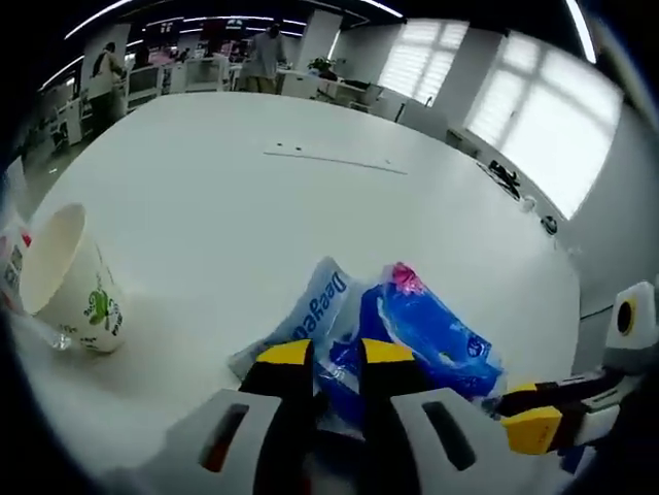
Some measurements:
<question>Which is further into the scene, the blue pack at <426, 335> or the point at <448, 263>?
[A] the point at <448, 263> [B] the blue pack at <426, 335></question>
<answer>A</answer>
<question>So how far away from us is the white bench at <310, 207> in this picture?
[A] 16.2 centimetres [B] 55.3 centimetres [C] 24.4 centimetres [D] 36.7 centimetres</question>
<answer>C</answer>
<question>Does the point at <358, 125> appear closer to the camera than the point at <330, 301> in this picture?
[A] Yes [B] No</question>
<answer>B</answer>
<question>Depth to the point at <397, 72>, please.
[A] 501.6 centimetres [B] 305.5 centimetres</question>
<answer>B</answer>
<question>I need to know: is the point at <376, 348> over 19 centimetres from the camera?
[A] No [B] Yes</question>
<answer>A</answer>
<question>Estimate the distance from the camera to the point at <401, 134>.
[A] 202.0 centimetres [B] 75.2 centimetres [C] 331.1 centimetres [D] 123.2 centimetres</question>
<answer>B</answer>
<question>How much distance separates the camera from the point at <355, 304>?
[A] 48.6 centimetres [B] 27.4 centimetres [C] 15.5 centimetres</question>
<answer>C</answer>
